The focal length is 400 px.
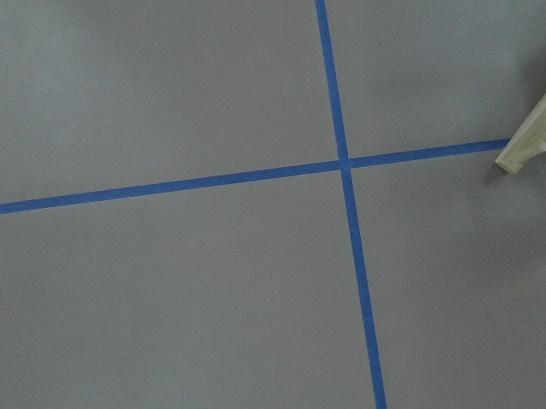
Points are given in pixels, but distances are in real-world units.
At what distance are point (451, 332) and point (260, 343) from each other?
0.603 ft

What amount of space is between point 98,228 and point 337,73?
0.286 metres

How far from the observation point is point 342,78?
15.96 inches

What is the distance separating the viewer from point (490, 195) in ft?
1.286

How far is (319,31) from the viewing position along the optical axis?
410 mm

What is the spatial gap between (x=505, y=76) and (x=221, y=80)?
0.291 m

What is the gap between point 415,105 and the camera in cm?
40.2

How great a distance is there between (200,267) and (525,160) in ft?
1.103

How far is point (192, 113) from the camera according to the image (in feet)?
1.314

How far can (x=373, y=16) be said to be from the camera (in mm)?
412

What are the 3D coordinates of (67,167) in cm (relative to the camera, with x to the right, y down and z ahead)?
(-20.5, -3.9, 39.6)

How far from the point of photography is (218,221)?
39.0 cm

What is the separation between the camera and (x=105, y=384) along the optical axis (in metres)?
0.377

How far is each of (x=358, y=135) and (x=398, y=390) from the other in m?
0.251

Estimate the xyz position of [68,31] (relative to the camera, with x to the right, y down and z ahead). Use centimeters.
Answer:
(-21.2, -18.1, 41.0)

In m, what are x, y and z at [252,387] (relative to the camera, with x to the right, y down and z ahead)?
(-0.020, 0.172, 0.376)

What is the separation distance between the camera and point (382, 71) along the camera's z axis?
1.333 ft

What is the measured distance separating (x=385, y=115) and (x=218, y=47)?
184 mm
